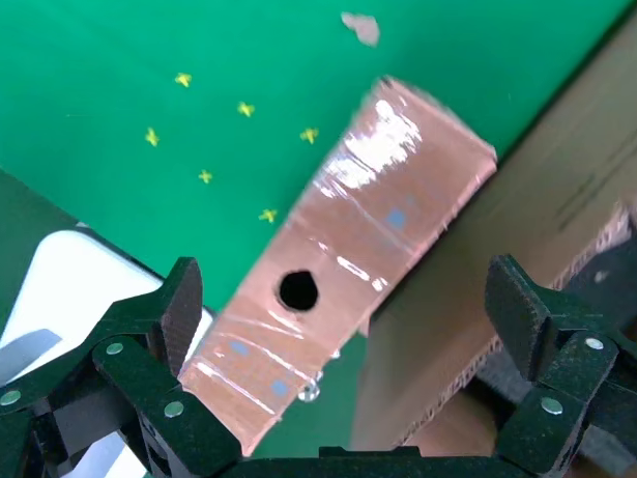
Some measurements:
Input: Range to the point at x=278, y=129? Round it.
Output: 40 centimetres, roughly.
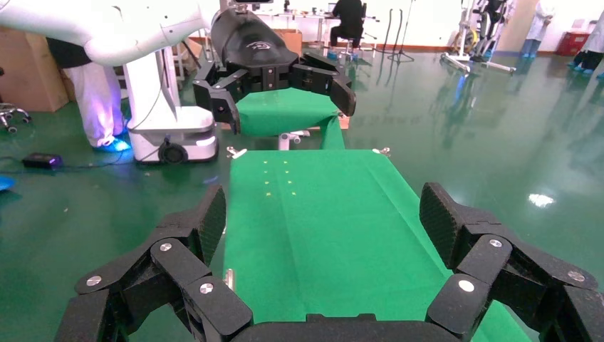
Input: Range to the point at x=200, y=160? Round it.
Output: 212 centimetres, roughly.
